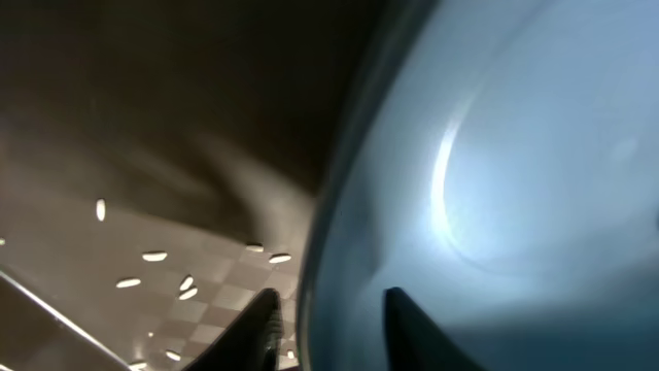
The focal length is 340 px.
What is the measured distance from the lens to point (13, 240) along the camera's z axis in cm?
9.1

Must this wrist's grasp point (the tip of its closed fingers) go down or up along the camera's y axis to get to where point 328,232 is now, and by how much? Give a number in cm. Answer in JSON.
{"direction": "up", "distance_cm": 1.9}

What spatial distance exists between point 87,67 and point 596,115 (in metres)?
0.130

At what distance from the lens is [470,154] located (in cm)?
9.6

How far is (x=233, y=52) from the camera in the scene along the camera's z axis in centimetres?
7.1

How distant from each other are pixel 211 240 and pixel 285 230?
2.2cm

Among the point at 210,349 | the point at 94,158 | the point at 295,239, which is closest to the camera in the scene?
the point at 210,349

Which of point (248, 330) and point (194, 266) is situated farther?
point (194, 266)

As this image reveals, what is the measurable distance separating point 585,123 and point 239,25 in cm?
9.8

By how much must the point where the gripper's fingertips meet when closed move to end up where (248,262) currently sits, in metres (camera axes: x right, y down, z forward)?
(-0.026, -0.009, 0.013)

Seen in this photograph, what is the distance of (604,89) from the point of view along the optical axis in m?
0.091

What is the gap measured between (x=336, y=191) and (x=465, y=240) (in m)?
0.051

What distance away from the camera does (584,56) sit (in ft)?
0.276

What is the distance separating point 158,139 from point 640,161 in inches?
5.73

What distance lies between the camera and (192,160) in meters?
0.085

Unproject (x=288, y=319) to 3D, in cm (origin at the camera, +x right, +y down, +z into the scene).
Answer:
(-1.7, 5.2, 13.0)

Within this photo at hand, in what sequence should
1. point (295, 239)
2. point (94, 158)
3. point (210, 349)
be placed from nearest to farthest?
point (210, 349) < point (94, 158) < point (295, 239)

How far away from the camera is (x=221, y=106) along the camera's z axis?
0.078 m

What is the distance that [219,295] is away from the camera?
0.379ft

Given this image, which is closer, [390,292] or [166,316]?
[390,292]

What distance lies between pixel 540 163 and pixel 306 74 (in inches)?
3.00

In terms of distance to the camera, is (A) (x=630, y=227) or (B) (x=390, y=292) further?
(A) (x=630, y=227)

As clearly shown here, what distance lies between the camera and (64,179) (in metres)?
0.083

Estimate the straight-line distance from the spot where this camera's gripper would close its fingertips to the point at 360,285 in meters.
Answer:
0.022

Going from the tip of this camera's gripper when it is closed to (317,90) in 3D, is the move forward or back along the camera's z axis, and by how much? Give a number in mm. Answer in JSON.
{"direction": "back", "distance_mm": 17}

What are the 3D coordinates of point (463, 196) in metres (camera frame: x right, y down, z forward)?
(0.041, 0.003, 0.104)

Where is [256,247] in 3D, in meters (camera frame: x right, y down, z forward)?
(-0.023, 0.019, 0.105)
